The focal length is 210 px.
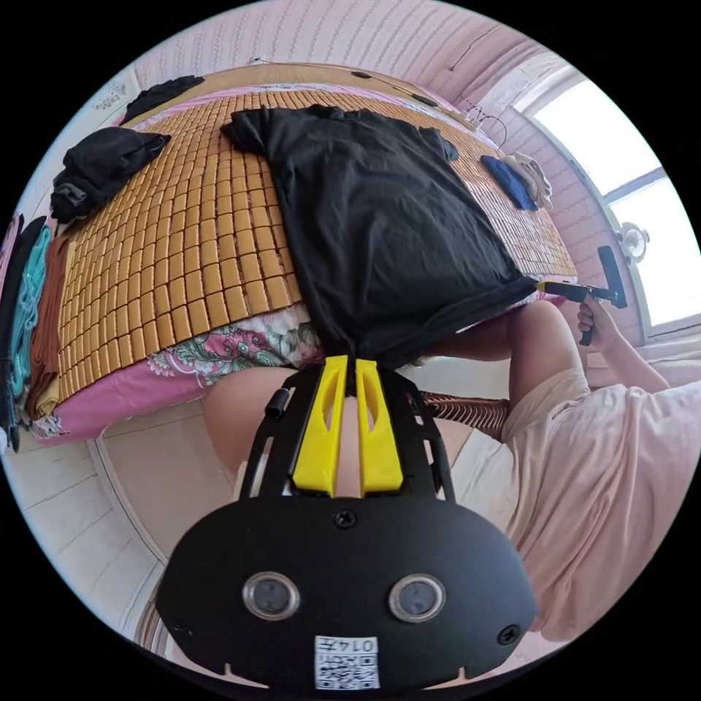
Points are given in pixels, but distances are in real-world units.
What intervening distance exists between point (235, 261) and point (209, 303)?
6.1cm

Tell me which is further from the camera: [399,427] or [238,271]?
[238,271]

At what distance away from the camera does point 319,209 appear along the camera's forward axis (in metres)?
0.25

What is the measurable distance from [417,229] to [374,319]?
0.597 feet

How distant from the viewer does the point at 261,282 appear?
22.0 cm

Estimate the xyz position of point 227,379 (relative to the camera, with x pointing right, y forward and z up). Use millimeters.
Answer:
(-144, 210, -23)

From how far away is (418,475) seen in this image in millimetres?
62

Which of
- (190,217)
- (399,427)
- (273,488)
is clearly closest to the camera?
(273,488)

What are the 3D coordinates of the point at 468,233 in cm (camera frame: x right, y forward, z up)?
(23.9, 34.0, 25.9)

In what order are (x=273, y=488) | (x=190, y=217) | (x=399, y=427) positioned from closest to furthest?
(x=273, y=488) → (x=399, y=427) → (x=190, y=217)

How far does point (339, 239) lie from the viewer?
255 mm

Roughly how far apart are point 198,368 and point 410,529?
10.37 inches

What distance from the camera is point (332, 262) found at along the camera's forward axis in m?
0.25

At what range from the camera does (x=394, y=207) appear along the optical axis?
0.944 ft

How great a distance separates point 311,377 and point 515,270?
1.795 ft

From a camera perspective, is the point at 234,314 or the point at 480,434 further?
the point at 480,434

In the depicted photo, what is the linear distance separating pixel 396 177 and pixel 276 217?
0.24 meters

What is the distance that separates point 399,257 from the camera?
281 mm

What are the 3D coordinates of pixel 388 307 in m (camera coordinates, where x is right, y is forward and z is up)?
(0.050, 0.279, 0.072)

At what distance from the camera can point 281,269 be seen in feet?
0.76

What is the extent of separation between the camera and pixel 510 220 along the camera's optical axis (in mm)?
437

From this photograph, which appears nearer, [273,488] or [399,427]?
[273,488]
